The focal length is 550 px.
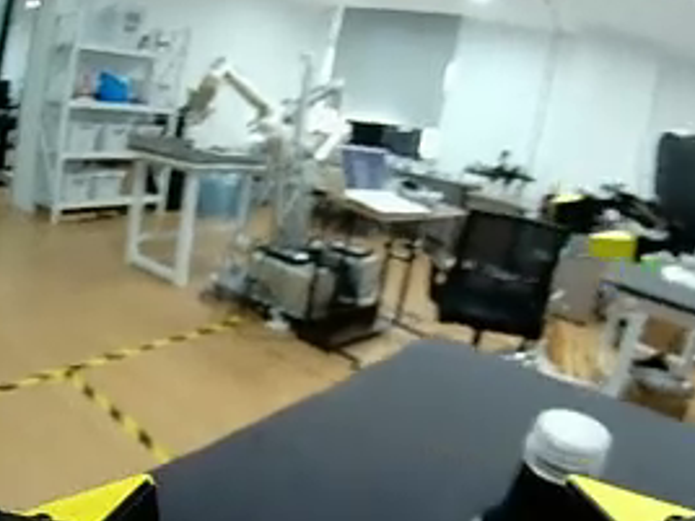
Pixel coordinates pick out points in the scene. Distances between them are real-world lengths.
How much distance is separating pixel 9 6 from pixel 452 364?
5.203 metres

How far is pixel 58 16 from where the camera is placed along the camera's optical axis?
3.602 meters

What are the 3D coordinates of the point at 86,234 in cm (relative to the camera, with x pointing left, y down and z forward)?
(190.3, -19.7, 370.5)

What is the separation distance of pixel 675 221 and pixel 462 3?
15.146ft

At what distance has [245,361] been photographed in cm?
232.2

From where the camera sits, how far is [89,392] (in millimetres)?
1793

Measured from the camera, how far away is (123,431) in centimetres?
164.7

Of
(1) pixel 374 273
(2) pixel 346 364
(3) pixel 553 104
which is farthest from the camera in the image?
(3) pixel 553 104

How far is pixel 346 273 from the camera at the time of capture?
9.613 feet

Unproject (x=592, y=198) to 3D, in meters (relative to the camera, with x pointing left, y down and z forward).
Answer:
(-0.240, -0.062, 0.499)

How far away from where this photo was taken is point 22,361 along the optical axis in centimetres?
186.6

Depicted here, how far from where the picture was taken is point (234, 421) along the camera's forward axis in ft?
6.113

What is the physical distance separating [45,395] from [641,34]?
464.2cm

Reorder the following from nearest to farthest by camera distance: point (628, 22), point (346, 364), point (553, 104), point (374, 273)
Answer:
point (346, 364) → point (374, 273) → point (628, 22) → point (553, 104)

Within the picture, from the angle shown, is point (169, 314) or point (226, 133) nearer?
point (169, 314)

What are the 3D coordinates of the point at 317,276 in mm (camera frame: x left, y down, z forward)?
(148, 78, 2743)

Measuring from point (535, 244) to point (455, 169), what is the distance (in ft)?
9.829

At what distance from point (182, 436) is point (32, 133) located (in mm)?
3495

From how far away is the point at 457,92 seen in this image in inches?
196.09

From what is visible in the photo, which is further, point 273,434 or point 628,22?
point 628,22

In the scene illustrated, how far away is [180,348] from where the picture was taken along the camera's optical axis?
2292mm

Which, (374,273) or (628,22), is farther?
(628,22)

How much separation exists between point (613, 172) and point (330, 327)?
291.7 centimetres
